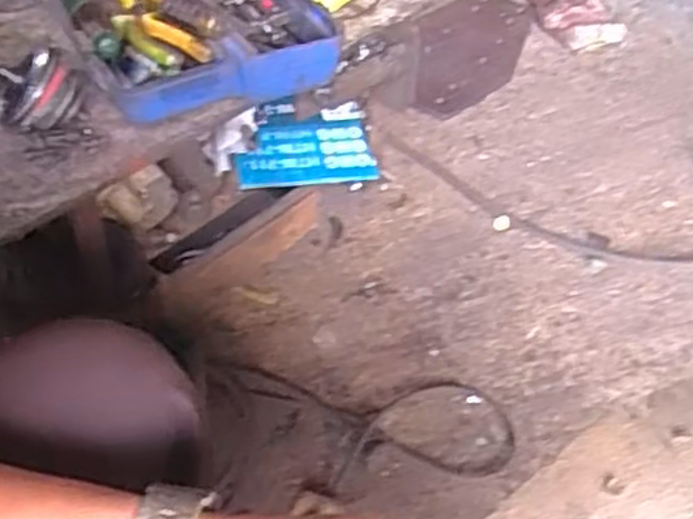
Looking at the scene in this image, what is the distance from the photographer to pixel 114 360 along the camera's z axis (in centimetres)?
44.7

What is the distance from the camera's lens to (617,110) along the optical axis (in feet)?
4.664

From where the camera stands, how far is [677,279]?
3.763 ft

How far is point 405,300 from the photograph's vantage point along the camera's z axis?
1101 millimetres

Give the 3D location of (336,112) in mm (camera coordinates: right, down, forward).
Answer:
(-14, -201, 1160)

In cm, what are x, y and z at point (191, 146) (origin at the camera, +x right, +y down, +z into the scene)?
(-19.7, -14.6, 110.8)

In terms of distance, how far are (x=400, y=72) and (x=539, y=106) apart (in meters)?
0.517

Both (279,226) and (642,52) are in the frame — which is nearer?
(279,226)

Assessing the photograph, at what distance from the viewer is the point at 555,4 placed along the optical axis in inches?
63.42

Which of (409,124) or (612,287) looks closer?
(612,287)

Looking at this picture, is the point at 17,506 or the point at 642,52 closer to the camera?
the point at 17,506

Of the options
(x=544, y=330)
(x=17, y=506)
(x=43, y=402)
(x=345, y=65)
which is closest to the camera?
(x=17, y=506)

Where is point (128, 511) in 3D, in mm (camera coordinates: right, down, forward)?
(-86, 100, 362)

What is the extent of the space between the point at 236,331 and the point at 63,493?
691mm

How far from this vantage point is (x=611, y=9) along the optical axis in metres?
1.620

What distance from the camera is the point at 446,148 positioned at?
131.5 centimetres

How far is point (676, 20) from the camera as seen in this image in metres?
1.649

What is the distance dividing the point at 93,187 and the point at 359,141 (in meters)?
0.440

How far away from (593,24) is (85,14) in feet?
3.503

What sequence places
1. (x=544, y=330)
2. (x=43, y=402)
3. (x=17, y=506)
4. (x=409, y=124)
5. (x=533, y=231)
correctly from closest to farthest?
(x=17, y=506) < (x=43, y=402) < (x=544, y=330) < (x=533, y=231) < (x=409, y=124)

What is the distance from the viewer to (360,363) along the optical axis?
102.8 centimetres

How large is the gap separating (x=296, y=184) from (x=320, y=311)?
164 mm

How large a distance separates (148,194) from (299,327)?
0.806 ft
